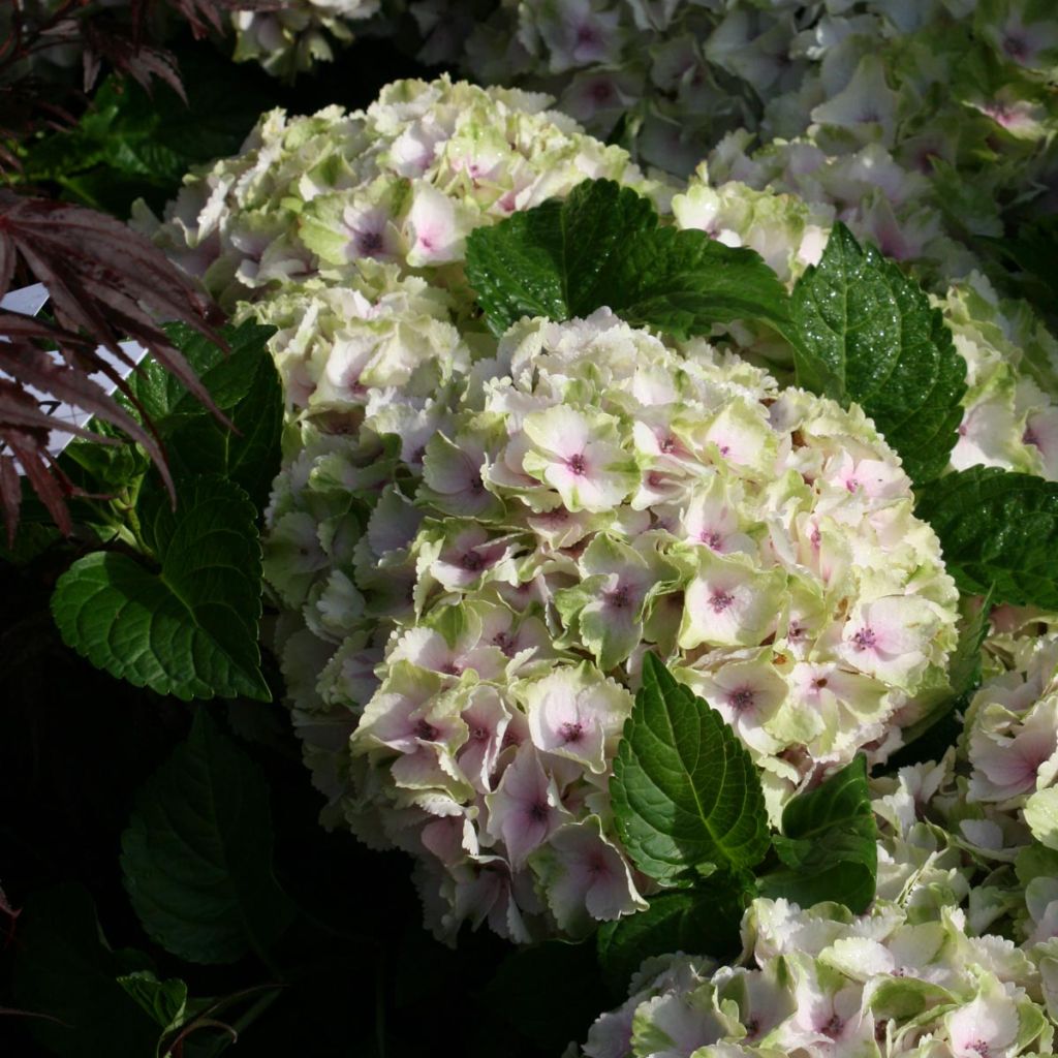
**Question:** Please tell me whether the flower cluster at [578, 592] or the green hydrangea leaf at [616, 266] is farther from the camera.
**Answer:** the green hydrangea leaf

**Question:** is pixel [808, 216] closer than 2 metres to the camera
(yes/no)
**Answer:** yes

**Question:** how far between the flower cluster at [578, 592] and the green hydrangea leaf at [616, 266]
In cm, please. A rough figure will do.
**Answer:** 15 centimetres

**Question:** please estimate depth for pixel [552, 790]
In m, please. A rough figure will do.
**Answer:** 0.58 metres

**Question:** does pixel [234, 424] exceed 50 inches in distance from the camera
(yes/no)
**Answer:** no

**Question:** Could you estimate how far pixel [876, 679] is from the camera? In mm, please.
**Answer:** 599 millimetres

